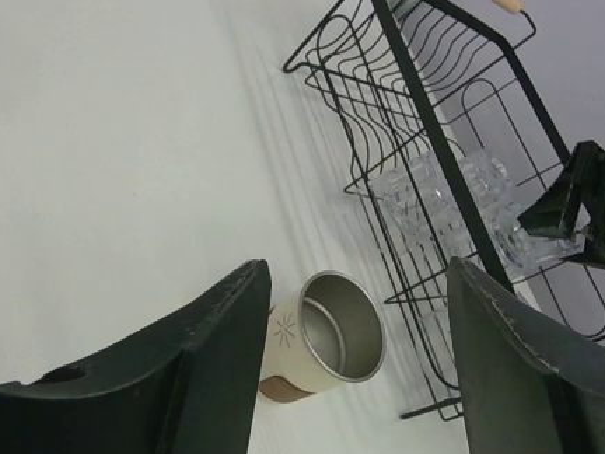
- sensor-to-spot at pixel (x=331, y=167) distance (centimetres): 58.4
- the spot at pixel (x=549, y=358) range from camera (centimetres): 7.8
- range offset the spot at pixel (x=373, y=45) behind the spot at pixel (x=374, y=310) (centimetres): 33.8
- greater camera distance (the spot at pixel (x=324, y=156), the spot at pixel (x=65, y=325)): spot at pixel (x=324, y=156)
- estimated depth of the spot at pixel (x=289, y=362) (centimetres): 36.0
